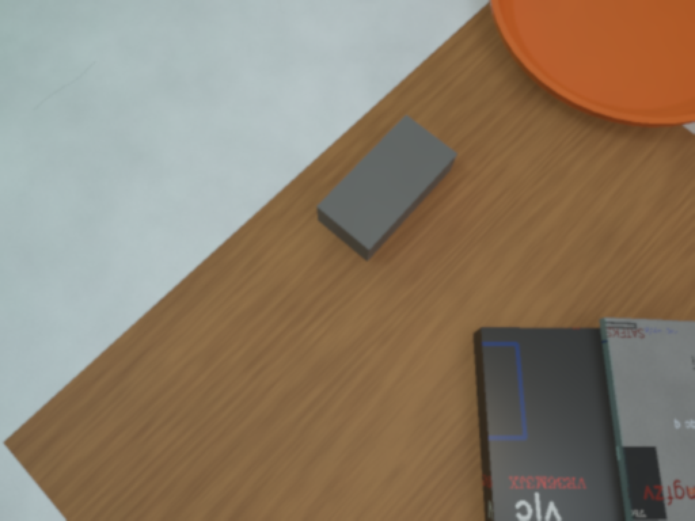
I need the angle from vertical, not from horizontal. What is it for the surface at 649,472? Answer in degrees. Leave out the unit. 80
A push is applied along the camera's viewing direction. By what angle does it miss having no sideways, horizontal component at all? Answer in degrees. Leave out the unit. 17
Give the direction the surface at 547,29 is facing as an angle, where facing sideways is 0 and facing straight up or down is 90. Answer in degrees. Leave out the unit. 90
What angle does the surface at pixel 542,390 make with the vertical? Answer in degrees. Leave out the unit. 90
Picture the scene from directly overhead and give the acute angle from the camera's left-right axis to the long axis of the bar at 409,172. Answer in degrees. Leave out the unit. 49
